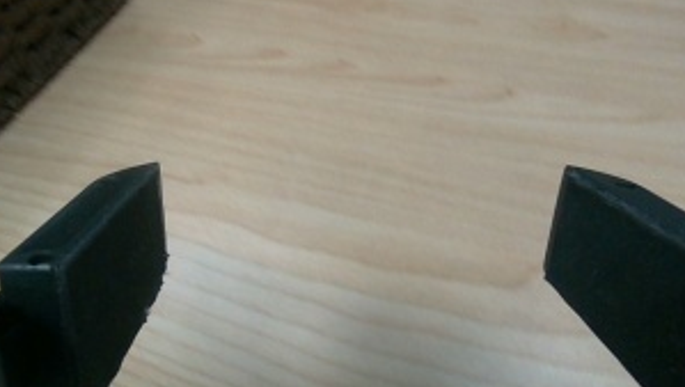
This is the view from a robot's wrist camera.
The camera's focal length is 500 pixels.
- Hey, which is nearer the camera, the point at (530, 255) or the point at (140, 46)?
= point at (530, 255)
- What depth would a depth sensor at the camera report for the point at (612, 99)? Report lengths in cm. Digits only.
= 24.1
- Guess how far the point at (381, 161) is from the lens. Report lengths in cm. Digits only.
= 21.3
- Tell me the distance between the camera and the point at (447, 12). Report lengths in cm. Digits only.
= 28.9
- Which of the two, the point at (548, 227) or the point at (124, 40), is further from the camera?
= point at (124, 40)
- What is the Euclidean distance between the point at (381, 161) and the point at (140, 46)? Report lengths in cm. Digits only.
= 15.4
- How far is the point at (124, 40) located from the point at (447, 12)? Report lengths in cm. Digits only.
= 18.5
